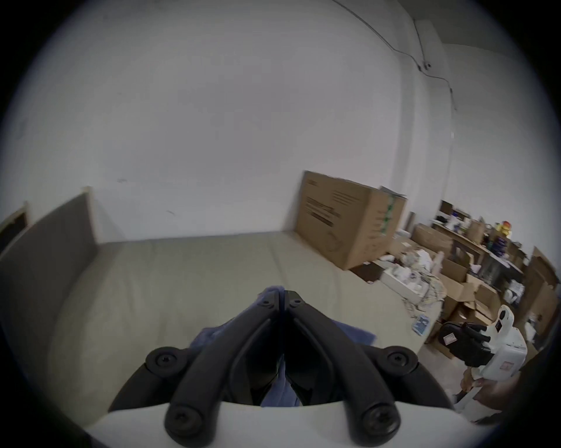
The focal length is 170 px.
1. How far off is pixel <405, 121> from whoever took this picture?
157.7 centimetres
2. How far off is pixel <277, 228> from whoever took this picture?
132.7 centimetres
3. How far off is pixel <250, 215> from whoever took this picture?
117.2 centimetres
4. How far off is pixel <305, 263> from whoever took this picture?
93.0 centimetres
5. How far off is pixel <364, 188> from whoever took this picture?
78.5 centimetres
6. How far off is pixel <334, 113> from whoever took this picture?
114.2 centimetres
